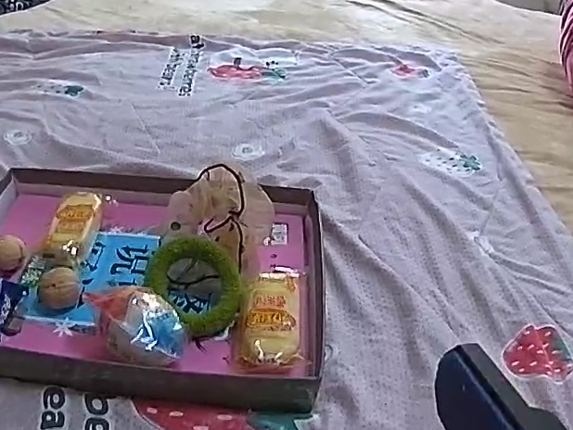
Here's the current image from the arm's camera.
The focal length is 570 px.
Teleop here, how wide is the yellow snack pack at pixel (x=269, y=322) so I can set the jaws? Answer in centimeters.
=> 4.0 cm
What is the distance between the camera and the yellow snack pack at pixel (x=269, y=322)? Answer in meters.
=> 0.382 m
